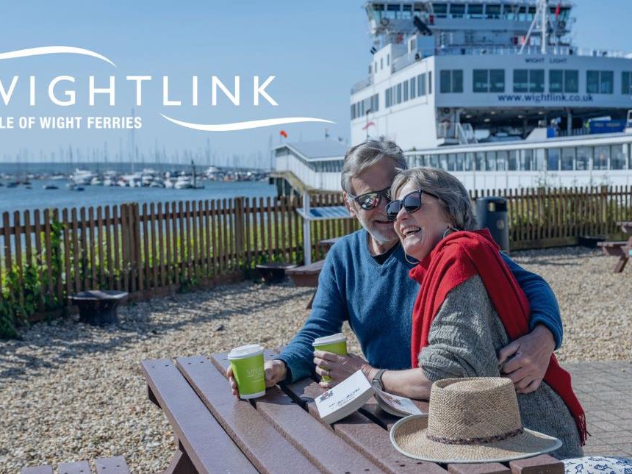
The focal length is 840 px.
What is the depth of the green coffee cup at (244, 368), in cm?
274.2
